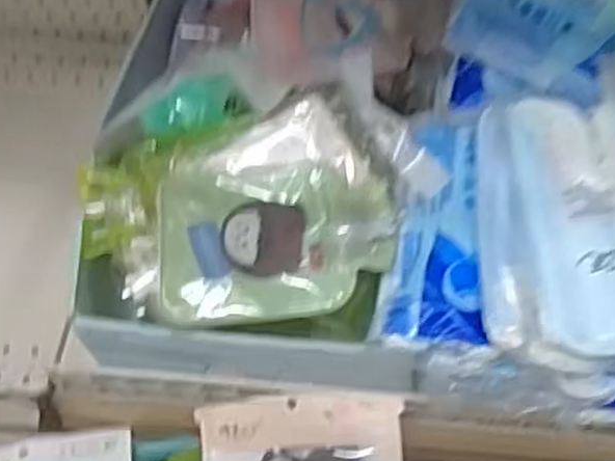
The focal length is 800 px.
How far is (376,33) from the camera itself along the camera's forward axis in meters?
0.669

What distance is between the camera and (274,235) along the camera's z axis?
0.600 metres

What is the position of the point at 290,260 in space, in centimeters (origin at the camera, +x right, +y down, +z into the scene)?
(-1.1, 2.2, 59.3)

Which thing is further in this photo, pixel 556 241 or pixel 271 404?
pixel 271 404

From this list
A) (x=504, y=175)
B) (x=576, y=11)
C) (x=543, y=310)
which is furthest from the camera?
(x=576, y=11)

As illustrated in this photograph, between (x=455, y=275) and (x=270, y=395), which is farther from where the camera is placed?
(x=270, y=395)

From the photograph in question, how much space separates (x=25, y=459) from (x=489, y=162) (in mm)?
444

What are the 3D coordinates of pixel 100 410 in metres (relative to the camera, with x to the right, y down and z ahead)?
(-0.174, 0.153, 0.700)

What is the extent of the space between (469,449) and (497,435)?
0.026m

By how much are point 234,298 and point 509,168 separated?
218 millimetres

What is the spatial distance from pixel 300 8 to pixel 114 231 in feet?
0.761

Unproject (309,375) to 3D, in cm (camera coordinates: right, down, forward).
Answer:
(0.3, 11.2, 62.1)

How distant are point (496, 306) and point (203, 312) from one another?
206mm

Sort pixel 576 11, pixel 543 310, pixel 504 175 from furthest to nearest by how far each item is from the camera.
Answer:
pixel 576 11 → pixel 504 175 → pixel 543 310

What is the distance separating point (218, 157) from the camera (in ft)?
2.046

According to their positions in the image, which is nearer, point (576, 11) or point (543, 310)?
point (543, 310)

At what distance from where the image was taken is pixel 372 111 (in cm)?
60.8

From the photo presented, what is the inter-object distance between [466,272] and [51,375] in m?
0.361

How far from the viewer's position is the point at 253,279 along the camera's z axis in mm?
580

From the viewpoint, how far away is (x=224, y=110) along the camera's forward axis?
63.9 centimetres

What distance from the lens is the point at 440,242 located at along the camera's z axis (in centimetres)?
57.1

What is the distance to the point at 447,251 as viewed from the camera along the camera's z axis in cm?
56.2

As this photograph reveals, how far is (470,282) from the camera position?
553 mm
